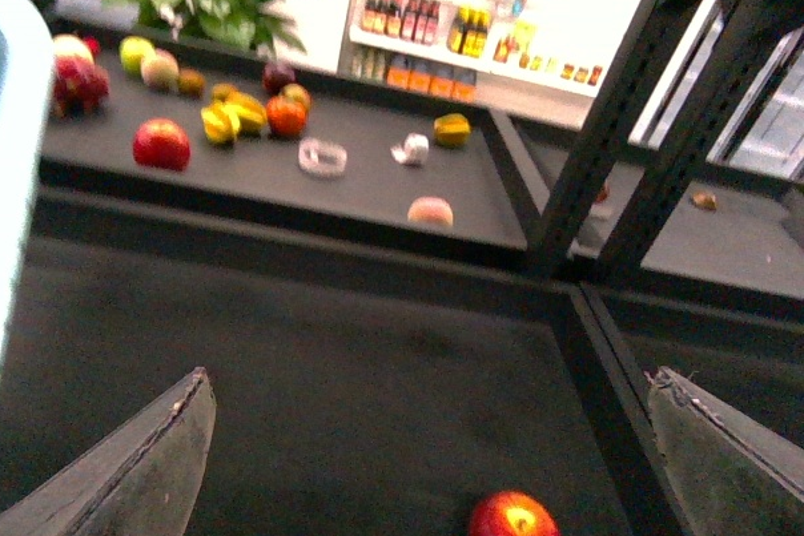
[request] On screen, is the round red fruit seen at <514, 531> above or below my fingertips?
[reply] Below
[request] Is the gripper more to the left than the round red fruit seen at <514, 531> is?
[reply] Yes
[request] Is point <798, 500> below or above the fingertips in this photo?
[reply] Below
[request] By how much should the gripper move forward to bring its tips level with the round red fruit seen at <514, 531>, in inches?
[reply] 8.3 in
